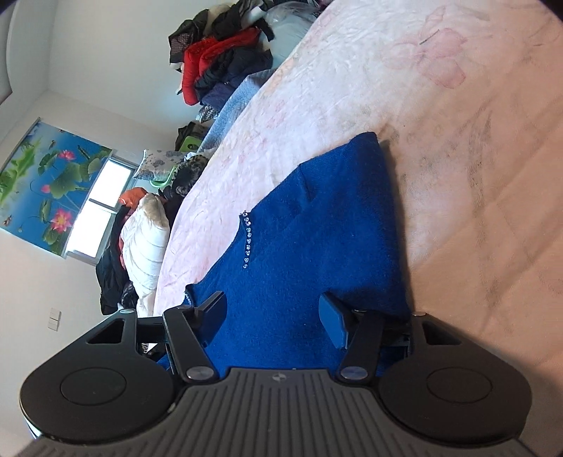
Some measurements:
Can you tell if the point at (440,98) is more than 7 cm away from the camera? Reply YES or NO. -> YES
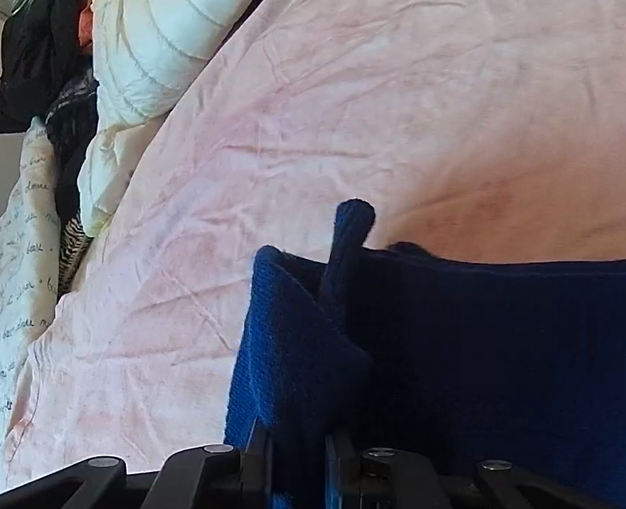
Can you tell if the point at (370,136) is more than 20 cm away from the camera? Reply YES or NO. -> YES
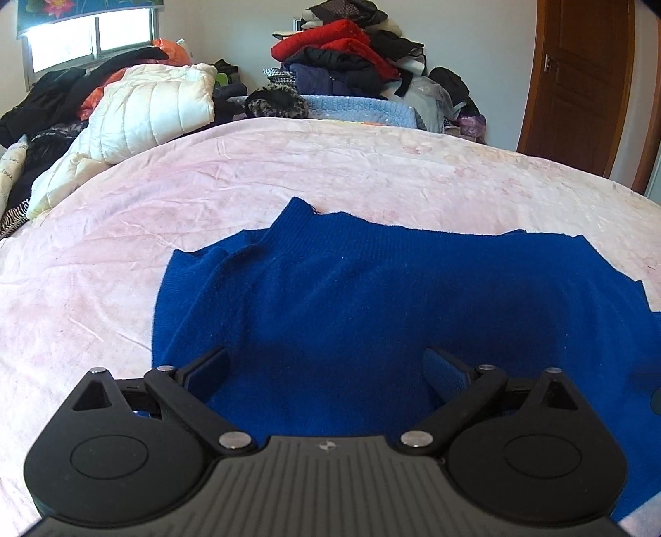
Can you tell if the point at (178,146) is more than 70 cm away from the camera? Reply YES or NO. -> NO
